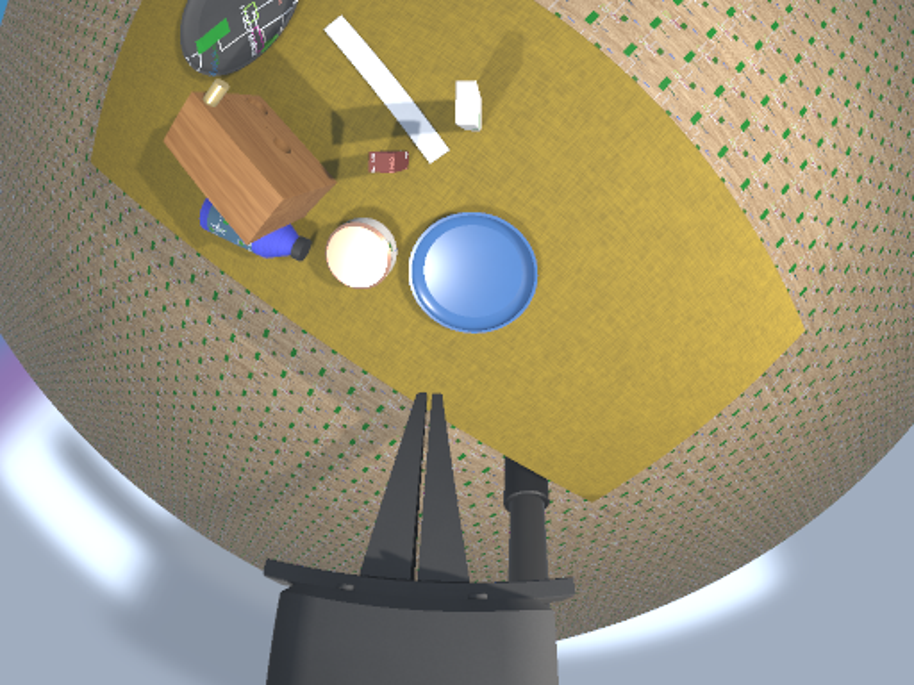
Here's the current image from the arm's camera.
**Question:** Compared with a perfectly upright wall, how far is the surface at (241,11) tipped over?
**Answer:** 90°

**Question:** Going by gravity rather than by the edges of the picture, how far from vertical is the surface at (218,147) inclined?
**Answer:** 90°

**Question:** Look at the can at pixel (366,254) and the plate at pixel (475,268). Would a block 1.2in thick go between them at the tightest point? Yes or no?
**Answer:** no

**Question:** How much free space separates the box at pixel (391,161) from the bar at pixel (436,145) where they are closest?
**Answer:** 0.5in

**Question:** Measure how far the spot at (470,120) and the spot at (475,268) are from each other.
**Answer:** 8.1in

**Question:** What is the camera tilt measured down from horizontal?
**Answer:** 59°

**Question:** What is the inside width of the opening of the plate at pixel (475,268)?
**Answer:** 5.9in

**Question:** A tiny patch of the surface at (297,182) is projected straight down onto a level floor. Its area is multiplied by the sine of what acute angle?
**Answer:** 0°

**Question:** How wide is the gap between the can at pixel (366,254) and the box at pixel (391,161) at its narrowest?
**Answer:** 2.5in

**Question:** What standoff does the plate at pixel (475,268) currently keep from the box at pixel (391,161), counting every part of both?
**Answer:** 2.8in

